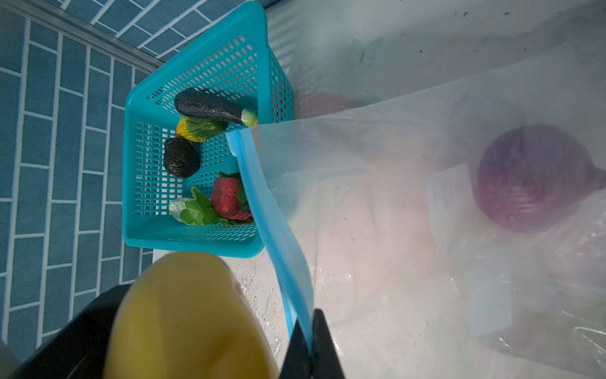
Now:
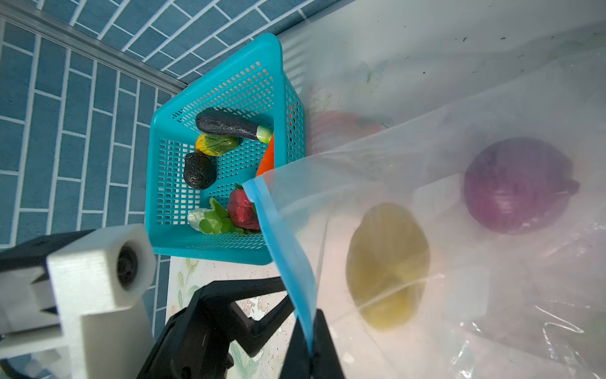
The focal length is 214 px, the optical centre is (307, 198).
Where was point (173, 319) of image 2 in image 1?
moved
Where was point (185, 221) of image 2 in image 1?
[166, 211]
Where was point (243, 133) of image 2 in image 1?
[226, 117]
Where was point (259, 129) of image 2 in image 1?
[245, 112]
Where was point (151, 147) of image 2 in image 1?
[127, 131]
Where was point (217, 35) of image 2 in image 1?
[198, 8]
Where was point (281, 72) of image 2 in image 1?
[266, 46]
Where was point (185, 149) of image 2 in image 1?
[165, 134]
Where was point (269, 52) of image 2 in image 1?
[252, 23]
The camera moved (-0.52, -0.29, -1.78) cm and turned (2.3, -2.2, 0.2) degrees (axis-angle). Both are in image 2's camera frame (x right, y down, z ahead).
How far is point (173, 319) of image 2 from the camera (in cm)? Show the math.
Match in image 1: it moved, so can't triangulate
Depth by eye ≈ 12.7 cm
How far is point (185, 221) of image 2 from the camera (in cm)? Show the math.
Match in image 1: (166, 211)
Lens distortion: small
With the camera's turn undone = (166, 211) rotated by (-2.3, 2.2, -0.2) degrees = (177, 220)
Shift in x = 177 − 185 = -8 px, too small to triangulate
Depth by eye ≈ 46.1 cm
